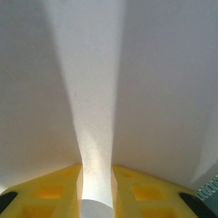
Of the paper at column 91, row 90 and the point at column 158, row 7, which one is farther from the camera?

paper at column 91, row 90

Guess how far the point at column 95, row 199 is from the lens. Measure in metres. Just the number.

0.106

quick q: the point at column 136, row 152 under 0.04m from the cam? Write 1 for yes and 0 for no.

0

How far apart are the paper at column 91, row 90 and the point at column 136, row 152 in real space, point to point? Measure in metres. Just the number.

0.033

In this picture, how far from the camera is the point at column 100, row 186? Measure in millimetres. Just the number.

100

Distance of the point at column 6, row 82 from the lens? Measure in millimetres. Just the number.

75

